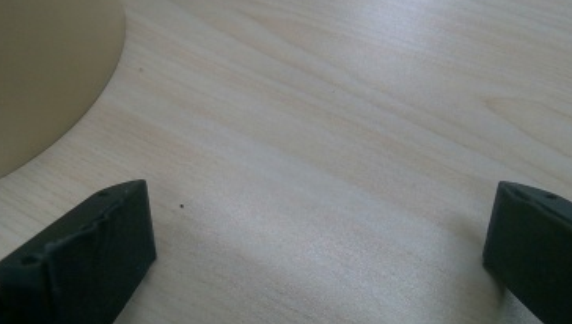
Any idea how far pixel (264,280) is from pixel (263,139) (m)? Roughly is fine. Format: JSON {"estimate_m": 0.05}
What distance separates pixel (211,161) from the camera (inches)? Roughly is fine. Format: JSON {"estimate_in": 5}
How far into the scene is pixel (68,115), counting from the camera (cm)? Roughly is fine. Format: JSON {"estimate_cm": 13}
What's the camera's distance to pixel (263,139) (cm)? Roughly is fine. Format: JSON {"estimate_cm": 13}
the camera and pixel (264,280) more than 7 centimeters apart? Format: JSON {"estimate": true}
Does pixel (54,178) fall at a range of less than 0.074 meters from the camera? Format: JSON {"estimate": false}
